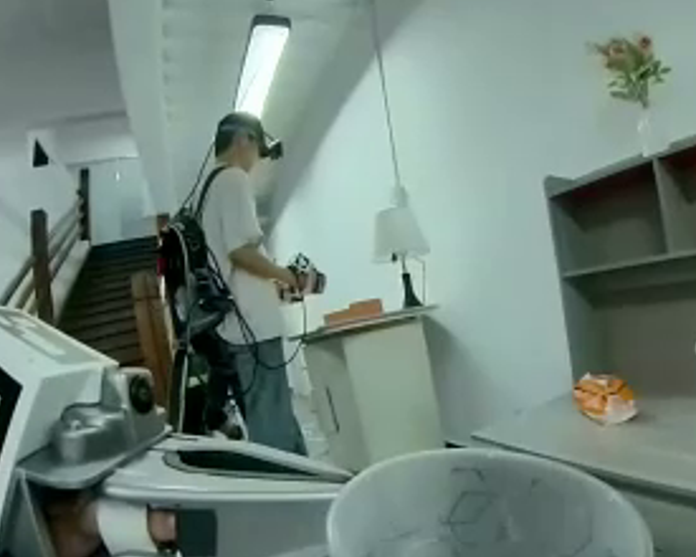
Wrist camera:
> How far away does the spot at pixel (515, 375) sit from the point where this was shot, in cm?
126.3 centimeters
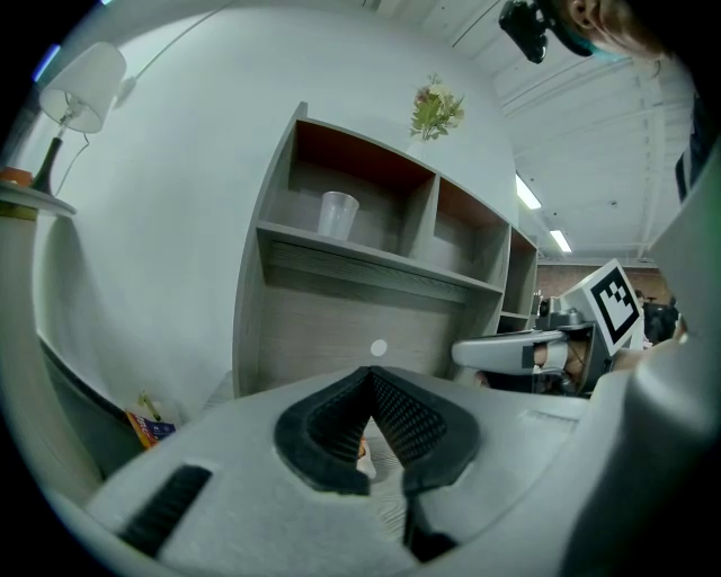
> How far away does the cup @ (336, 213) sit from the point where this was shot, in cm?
26.2 centimeters
